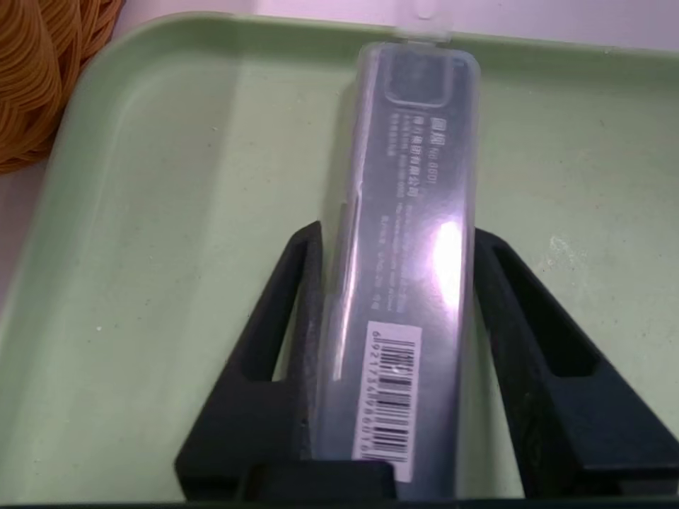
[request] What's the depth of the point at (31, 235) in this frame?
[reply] 12.2 centimeters
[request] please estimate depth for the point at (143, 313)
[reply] 12.5 centimeters
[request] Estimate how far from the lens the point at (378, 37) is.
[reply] 14.2 centimeters
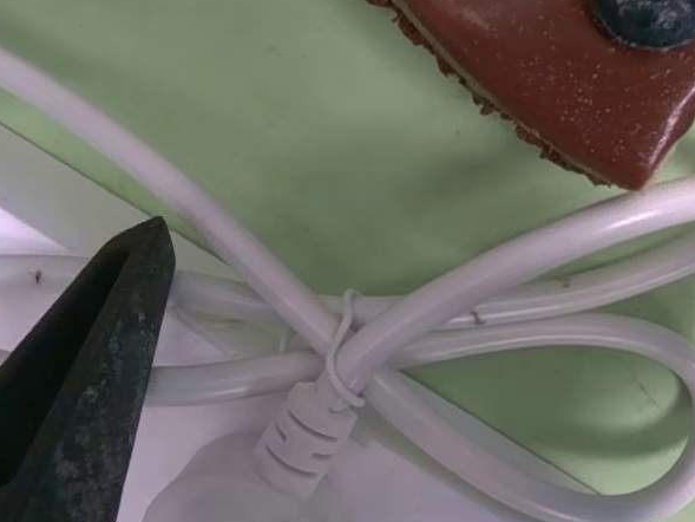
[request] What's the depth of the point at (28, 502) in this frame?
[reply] 7.4 centimeters
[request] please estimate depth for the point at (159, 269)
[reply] 11.9 centimeters
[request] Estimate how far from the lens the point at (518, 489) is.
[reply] 12.0 centimeters
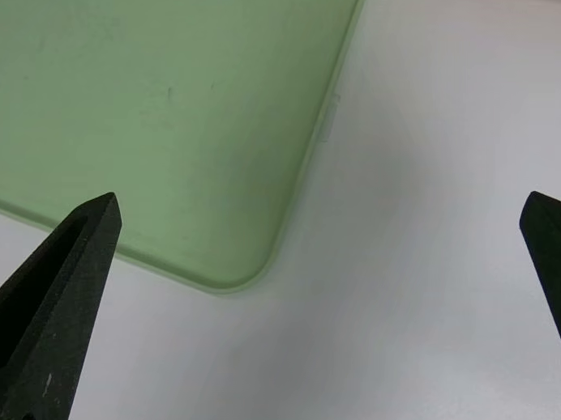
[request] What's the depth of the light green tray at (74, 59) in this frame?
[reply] 37.6 centimeters
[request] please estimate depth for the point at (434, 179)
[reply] 31.0 centimeters
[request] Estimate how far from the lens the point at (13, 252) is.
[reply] 36.2 centimeters
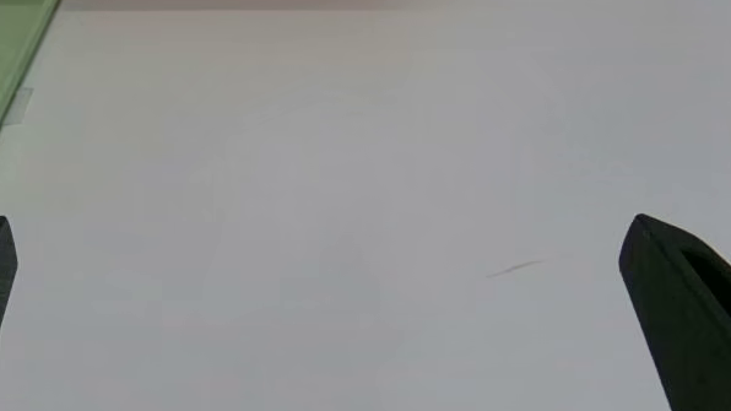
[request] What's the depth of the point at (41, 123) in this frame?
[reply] 33.0 centimeters
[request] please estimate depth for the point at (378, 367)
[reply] 24.1 centimeters
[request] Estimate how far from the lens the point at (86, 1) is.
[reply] 42.7 centimeters
